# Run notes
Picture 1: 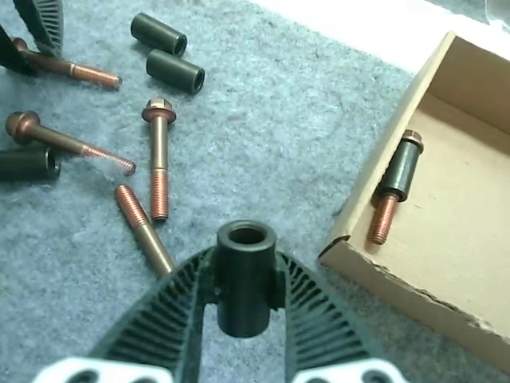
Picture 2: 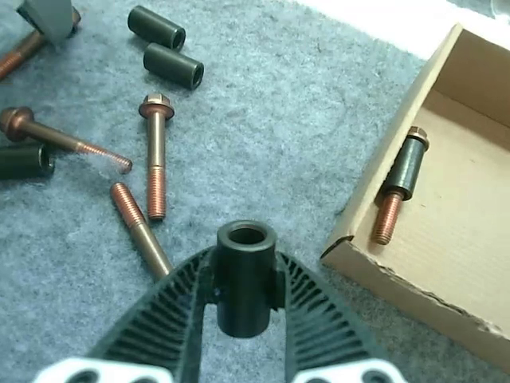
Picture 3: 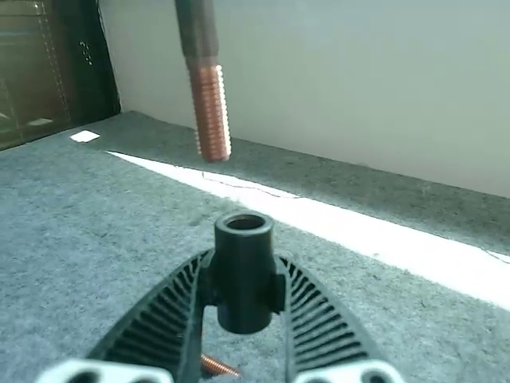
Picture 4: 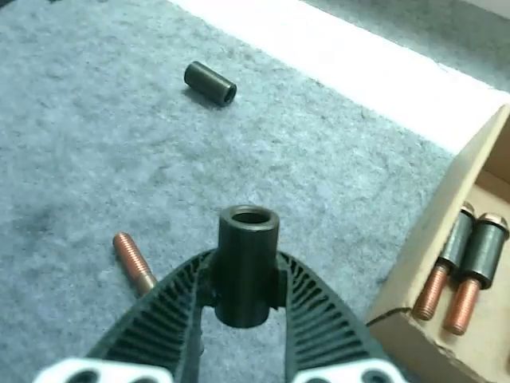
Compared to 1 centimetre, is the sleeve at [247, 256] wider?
Yep.
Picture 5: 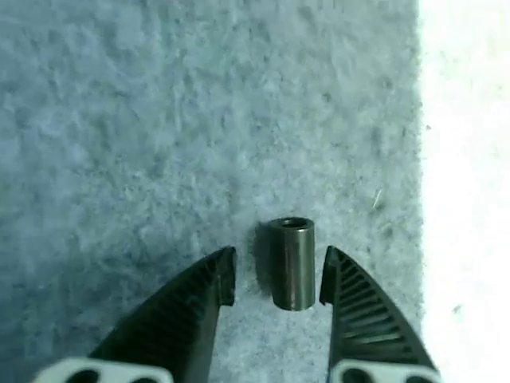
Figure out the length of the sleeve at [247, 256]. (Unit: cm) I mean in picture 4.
4 centimetres.
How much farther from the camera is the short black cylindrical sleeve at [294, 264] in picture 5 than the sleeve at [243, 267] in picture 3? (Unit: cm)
3 centimetres.
